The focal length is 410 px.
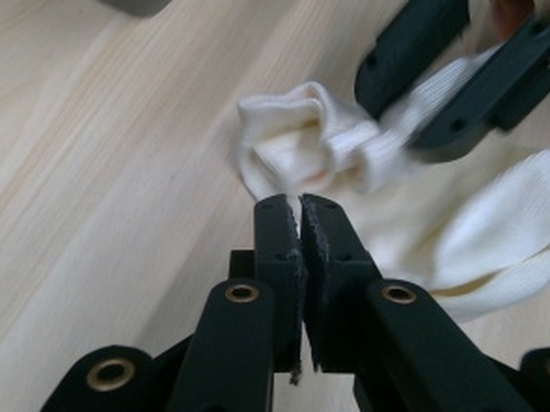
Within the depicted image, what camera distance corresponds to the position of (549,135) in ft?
0.573

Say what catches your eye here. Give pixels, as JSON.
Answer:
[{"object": "sock", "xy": [461, 230]}]

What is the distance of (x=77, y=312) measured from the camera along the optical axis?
0.122 metres

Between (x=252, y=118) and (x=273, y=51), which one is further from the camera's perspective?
(x=273, y=51)

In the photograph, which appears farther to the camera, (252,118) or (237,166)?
(237,166)

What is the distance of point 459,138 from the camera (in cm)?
10.3

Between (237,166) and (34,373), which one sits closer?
(34,373)

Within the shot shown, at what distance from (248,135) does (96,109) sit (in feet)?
0.205

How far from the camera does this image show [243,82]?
0.537ft

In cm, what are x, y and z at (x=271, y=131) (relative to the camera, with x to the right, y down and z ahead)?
(-0.1, -2.3, 12.6)

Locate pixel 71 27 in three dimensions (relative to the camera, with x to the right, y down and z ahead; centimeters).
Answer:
(-8.5, -7.5, 16.3)

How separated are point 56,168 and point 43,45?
58 mm

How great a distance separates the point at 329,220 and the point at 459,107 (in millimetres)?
52

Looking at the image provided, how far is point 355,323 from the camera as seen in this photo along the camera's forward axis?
0.220 ft

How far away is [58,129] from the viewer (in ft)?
0.474

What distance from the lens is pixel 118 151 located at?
144 mm

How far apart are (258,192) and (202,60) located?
0.210 feet

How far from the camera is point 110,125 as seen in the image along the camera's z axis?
148mm
